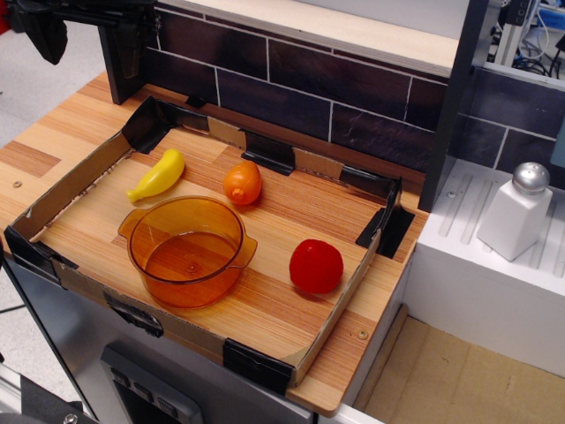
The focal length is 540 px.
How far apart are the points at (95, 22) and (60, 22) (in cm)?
4.5
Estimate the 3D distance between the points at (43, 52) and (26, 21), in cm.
2.9
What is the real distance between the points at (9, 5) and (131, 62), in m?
0.085
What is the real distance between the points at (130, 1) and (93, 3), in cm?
2.2
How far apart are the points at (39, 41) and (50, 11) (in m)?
0.025
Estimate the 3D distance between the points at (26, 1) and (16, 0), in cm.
0.6
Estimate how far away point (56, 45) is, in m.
0.381
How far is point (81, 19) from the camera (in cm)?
35.2
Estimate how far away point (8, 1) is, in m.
0.349
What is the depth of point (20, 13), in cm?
34.3
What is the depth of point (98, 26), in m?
0.355
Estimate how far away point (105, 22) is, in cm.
35.0
